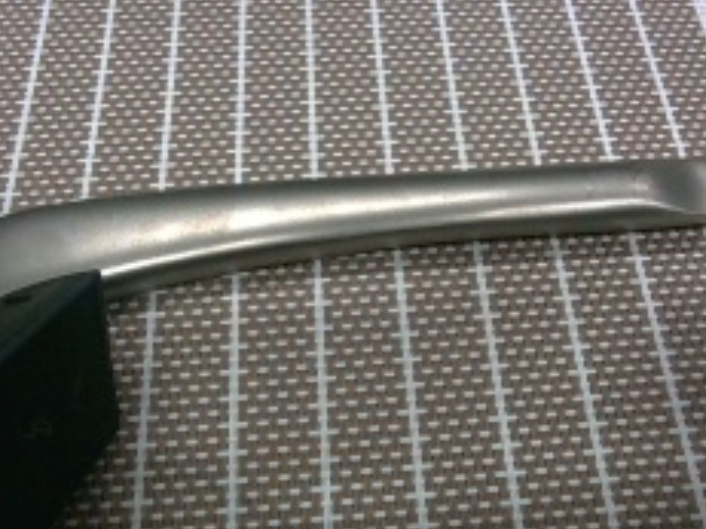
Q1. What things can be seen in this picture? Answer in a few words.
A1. a long silver metal piece, a woven striped surface, a black gripper finger

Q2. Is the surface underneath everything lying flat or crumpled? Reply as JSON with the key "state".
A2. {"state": "flat"}

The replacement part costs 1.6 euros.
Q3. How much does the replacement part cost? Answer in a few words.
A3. 1.6 euros

Q4. Say the depth of the point near (463, 209). I need it in centimeters.
A4. About 10.3 cm.

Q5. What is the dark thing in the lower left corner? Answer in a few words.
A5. a gripper finger

